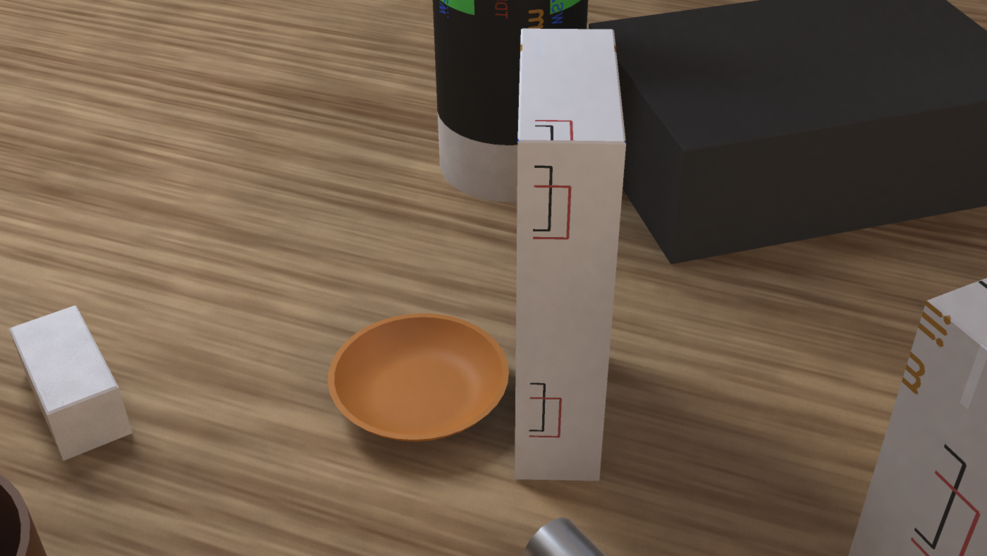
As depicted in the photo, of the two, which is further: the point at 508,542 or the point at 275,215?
the point at 275,215

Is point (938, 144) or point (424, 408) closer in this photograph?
point (424, 408)

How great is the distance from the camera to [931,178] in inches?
25.59

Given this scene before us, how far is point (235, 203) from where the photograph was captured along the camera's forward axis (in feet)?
2.245

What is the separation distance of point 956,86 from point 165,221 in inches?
17.99

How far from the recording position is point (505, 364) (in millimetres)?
550

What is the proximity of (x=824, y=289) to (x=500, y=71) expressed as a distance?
0.212m

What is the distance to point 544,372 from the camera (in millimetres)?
474

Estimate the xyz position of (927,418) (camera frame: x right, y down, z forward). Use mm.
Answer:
(133, 43, 351)

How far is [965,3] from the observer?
34.78 inches

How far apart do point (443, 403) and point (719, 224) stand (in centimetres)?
19.0

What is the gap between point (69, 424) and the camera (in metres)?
0.516

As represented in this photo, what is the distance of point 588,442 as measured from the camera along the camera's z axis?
499mm

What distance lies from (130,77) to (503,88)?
31.1 cm

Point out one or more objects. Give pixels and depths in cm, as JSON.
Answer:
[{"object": "bowl", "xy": [418, 377], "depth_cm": 56.3}]

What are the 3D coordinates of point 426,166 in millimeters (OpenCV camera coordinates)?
(-42, -69, 713)

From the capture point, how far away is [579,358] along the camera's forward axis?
18.42 inches

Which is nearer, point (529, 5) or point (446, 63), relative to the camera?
point (529, 5)
